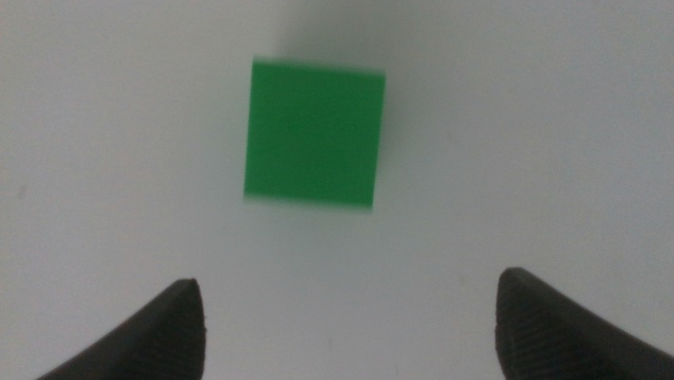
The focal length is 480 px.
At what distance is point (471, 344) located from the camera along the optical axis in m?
0.238

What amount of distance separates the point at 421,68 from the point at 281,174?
89mm

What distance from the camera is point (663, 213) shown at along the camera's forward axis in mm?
233

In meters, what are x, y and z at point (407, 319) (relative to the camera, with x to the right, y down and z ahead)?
(0.035, 0.064, 0.237)

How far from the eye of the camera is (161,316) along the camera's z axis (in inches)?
3.78

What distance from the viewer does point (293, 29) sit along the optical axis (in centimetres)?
22.0

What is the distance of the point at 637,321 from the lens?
238 millimetres

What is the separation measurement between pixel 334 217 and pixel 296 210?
0.061 ft

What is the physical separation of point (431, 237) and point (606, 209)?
0.278ft

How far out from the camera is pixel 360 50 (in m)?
0.221

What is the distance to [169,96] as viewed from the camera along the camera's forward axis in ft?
0.729

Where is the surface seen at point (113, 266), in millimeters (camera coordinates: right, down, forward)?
(-106, 36, 230)

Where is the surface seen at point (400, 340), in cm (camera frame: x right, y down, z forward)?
(3.1, 7.4, 23.8)

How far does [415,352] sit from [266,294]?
0.259ft

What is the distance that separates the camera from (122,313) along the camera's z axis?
23.2cm

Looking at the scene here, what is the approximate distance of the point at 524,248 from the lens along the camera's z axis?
0.234m

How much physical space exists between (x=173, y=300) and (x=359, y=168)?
0.096 metres

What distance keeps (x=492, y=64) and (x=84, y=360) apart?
202 millimetres
